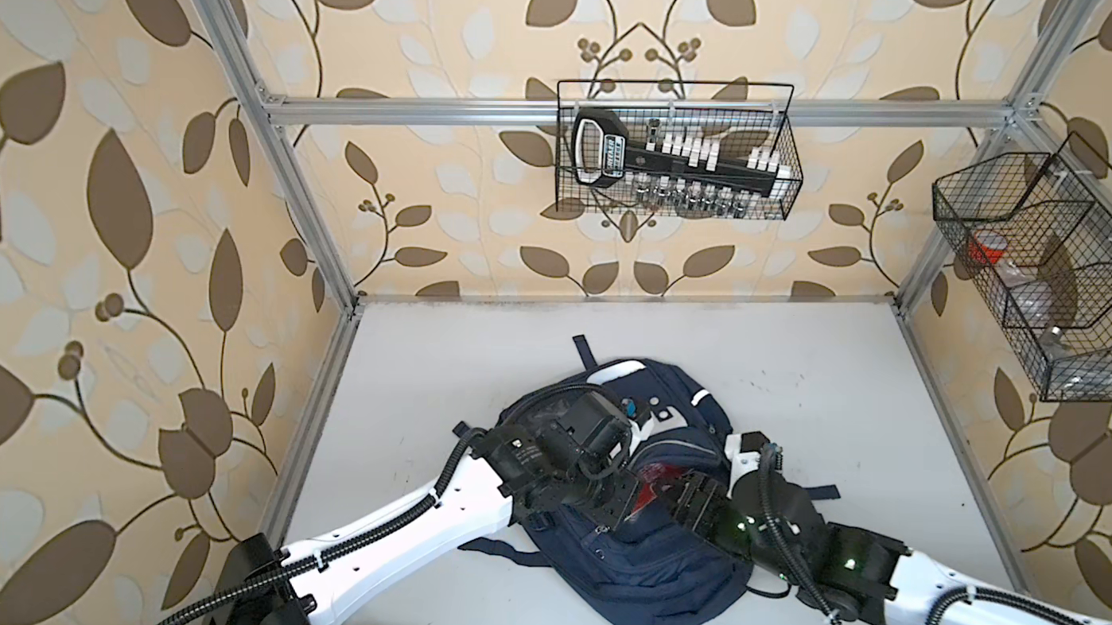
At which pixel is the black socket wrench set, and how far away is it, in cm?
(652, 163), 86.5 cm
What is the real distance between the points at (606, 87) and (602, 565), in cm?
72.1
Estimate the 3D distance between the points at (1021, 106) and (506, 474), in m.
0.973
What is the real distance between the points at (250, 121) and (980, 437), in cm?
135.7
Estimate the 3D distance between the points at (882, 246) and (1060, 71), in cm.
37.5
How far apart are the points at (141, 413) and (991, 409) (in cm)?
128.0
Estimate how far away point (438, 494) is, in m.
0.499
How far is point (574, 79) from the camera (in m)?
0.906
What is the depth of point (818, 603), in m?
0.545
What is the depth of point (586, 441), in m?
0.582
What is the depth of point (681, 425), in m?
0.941
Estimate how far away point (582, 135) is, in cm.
86.5
